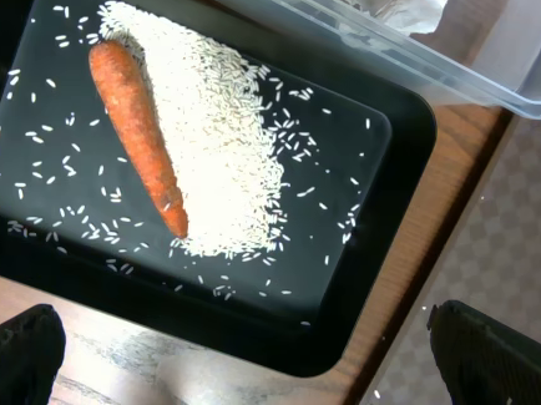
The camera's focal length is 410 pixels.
How far should the end effector advance along its axis to be level with the carrot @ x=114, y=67?
That'd be 16.9 cm.
Q: in the end effector's frame, how should the end effector translate to align with the carrot?
It needs 7.5 cm to the left and 2.8 cm up.
